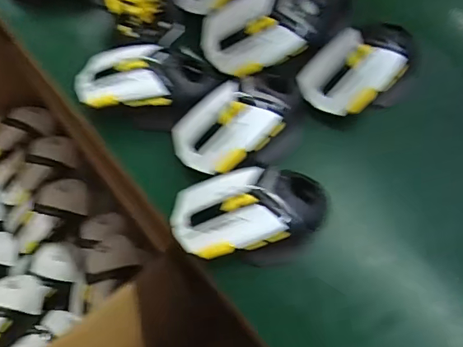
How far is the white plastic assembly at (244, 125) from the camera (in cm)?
37.9
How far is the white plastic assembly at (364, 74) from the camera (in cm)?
39.7
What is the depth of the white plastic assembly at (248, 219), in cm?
35.0
